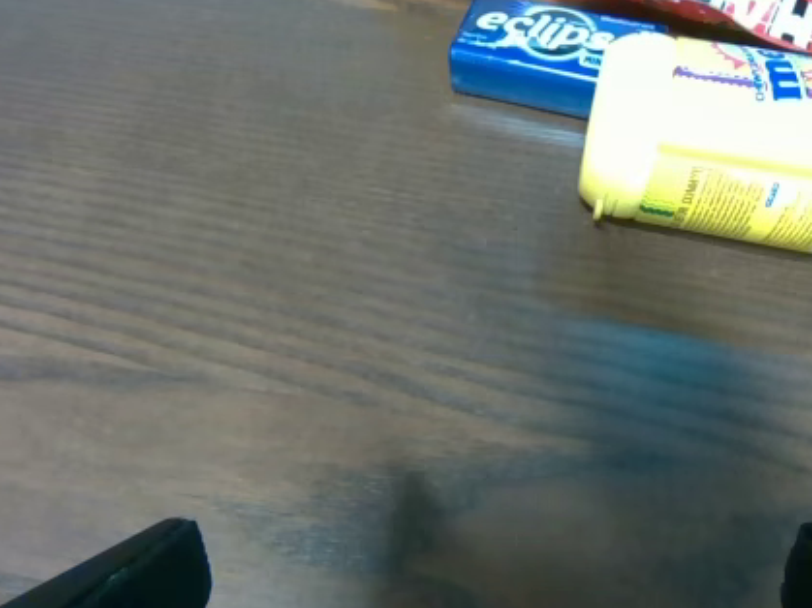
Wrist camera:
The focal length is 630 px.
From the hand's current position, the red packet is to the right.
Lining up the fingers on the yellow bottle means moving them 73 millimetres to the right and 42 millimetres up.
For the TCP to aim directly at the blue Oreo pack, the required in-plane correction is 13 millimetres to the right and 65 millimetres up.
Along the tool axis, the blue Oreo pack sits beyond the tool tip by 182 millimetres.
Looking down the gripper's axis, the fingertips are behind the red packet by 206 millimetres.
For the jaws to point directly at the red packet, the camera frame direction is up.
